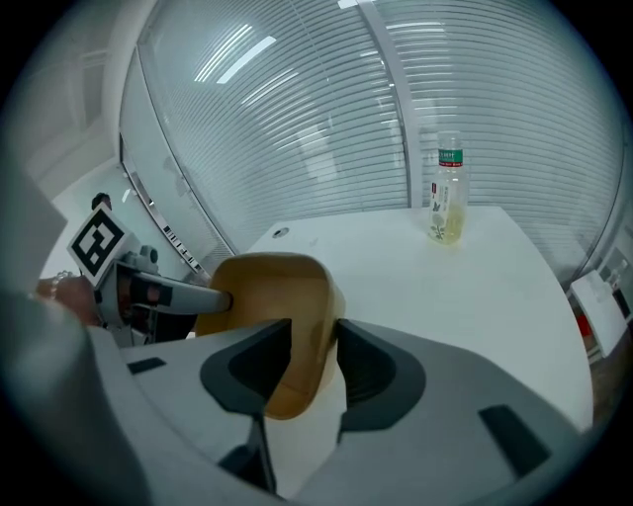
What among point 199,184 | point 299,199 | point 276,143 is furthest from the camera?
point 199,184

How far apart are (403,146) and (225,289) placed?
0.486 metres

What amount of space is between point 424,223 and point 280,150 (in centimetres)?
48.6

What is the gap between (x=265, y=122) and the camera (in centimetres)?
38.3

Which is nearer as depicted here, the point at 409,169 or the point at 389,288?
the point at 389,288

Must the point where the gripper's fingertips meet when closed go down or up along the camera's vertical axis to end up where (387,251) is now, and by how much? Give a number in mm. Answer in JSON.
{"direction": "up", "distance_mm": 51}

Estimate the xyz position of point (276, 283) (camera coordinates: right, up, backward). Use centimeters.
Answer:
(-4.1, -3.3, -14.5)

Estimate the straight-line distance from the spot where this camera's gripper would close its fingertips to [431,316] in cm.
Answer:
17.8

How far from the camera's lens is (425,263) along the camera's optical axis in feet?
0.760

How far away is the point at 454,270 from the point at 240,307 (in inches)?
12.60

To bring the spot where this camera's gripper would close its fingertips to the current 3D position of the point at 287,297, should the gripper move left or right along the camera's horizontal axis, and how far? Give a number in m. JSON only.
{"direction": "left", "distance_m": 0.022}

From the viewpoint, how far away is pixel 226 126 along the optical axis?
422 millimetres

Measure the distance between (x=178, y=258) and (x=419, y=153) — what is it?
10.963ft

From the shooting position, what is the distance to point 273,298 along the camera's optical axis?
0.144 meters

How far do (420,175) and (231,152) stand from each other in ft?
2.203

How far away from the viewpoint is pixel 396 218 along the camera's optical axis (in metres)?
0.362

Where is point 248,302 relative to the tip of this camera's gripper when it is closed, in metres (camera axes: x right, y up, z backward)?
(-0.067, -0.004, -0.042)

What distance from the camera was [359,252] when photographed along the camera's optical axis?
312 mm

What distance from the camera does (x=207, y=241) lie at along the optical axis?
3.493ft

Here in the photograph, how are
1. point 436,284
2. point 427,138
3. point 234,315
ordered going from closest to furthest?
point 234,315 → point 436,284 → point 427,138

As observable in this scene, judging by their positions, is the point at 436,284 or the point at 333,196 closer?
the point at 436,284

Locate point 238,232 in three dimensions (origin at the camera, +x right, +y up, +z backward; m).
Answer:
(-0.471, 0.107, -0.831)

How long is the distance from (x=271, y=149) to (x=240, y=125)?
0.161 m

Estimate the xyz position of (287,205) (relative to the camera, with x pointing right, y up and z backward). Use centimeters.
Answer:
(-12.1, 18.3, -58.0)

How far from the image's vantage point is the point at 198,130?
45.5 cm

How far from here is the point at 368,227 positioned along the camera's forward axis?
14.60 inches

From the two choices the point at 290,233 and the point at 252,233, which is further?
the point at 252,233
